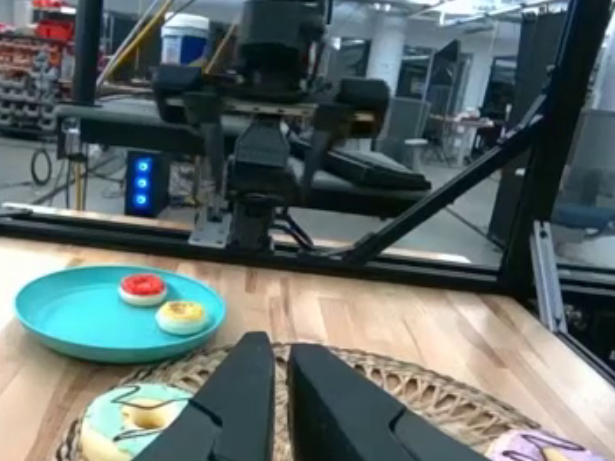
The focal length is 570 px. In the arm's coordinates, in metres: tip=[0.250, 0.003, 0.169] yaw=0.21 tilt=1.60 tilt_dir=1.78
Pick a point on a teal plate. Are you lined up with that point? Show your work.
Teal plate: at (72, 309)
Where the gripper would land, going straight down: below the picture
Gap right in the picture ≈ -0.128 m
Gap up in the picture ≈ 0.332 m
Picture right, in the arm's axes = (cos(yaw), sin(yaw)) = (cos(0.21), sin(0.21)) = (0.978, 0.208)
Picture up, in the arm's axes = (-sin(yaw), cos(yaw)) = (-0.208, 0.978)
Move = gap right × picture right + gap up × picture up = -0.128 × (0.978, 0.208) + 0.332 × (-0.208, 0.978) = (-0.194, 0.298) m
Target = tip + move = (0.250, 0.003) + (-0.194, 0.298) = (0.056, 0.301) m
Distance to move = √((-0.194)² + 0.298²) = 0.356 m
Lined up (within 0.02 m)? 0.356 ≥ 0.02, so no
